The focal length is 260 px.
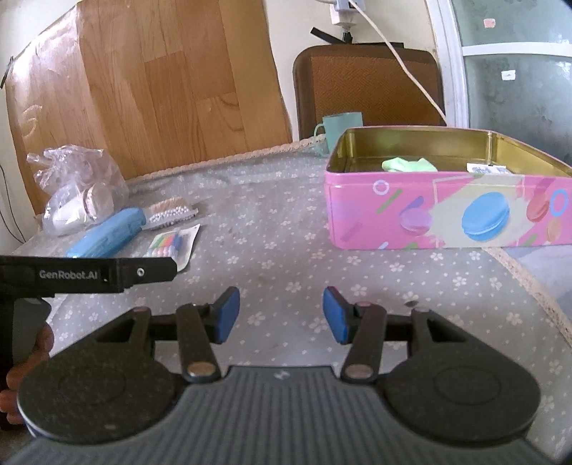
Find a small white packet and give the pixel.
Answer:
[486,167]

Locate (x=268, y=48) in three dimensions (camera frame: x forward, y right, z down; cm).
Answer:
(44.6, -2.4, -36.5)

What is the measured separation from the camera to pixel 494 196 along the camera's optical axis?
16.3cm

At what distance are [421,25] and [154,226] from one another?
720 mm

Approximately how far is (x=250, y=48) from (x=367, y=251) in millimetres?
462

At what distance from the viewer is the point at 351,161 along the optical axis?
1.492 feet

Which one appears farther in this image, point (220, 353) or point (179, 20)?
point (179, 20)

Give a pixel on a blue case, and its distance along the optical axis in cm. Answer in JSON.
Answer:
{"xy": [107, 234], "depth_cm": 29.5}

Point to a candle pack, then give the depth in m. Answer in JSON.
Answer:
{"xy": [173, 245], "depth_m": 0.282}

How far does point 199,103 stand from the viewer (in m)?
0.482

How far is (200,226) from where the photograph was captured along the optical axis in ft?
1.115

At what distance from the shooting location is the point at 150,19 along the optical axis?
1.204ft

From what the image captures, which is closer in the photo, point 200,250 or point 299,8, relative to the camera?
point 200,250

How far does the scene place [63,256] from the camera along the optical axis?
334 millimetres

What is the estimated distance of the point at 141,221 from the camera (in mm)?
352

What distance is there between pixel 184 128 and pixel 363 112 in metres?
0.376

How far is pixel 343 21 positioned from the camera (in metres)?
0.401

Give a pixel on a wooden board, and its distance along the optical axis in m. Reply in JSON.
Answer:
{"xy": [150, 82], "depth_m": 0.441}

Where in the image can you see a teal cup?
(339, 133)

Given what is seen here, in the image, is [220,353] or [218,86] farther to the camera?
[218,86]

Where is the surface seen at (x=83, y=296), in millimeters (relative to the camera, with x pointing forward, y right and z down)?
(226, -217, 74)

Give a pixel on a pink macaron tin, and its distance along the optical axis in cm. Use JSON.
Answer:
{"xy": [443, 211], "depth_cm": 18.5}

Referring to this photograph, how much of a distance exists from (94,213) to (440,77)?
833 mm
